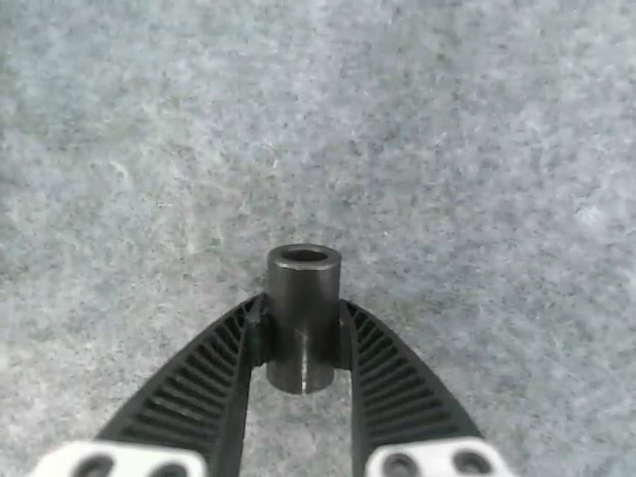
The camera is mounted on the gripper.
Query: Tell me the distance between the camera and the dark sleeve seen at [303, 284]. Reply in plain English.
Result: The camera is 11.5 centimeters from the dark sleeve seen at [303, 284].
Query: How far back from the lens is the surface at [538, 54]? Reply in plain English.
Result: 14.1 centimeters from the camera.
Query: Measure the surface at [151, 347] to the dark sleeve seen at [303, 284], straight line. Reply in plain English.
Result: Looks like 6.2 centimeters.
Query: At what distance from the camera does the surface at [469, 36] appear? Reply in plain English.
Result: The depth is 14.2 centimeters.
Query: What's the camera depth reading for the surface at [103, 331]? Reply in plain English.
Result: Around 14.4 centimeters.
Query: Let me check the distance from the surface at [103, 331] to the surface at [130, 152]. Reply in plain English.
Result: I'd say 5.8 centimeters.
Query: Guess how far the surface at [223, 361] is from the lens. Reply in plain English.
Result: That's 10.3 centimeters.
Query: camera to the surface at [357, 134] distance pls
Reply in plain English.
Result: Roughly 14.2 centimeters from the viewpoint.
